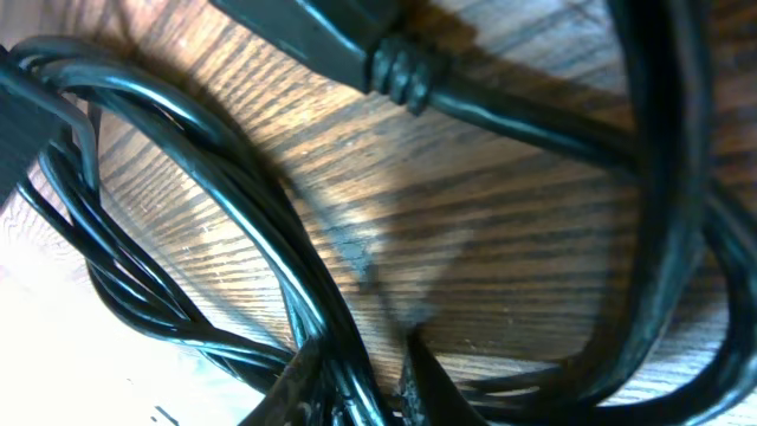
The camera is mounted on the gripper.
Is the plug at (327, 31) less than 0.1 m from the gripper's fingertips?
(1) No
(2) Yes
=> (2) Yes
